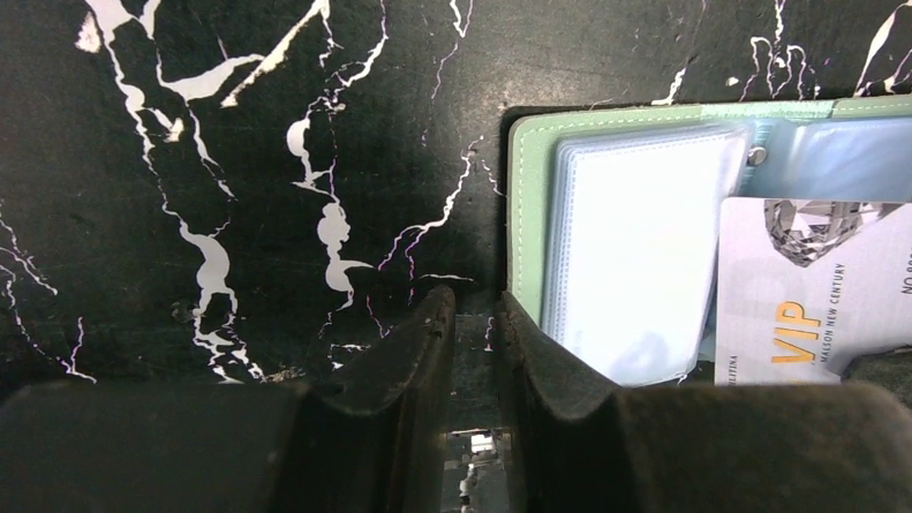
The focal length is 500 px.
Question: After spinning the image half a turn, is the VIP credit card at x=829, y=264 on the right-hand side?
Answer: no

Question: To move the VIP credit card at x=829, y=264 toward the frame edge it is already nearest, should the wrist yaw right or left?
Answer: left

